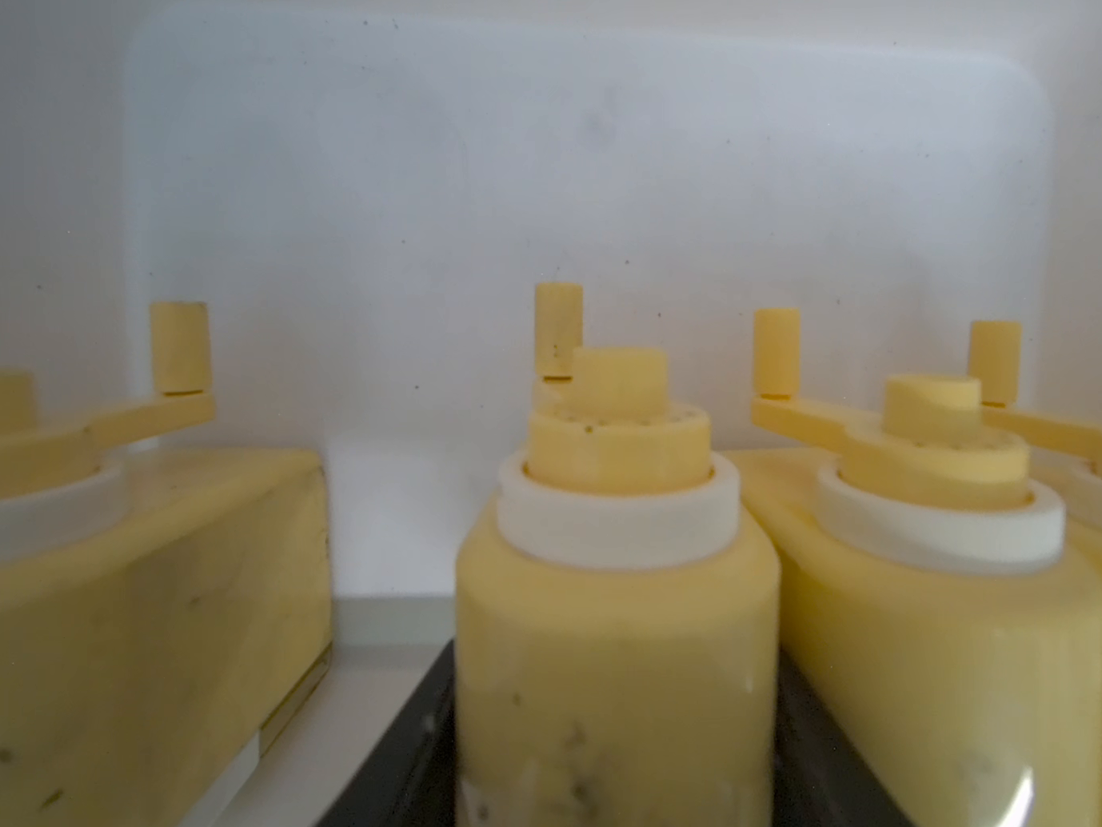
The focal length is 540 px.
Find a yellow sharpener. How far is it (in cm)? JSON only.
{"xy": [616, 646], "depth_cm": 5.9}
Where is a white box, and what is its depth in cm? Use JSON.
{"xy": [606, 147], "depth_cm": 14.4}
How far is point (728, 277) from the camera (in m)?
0.148
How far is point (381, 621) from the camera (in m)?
0.149
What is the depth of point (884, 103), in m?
0.148
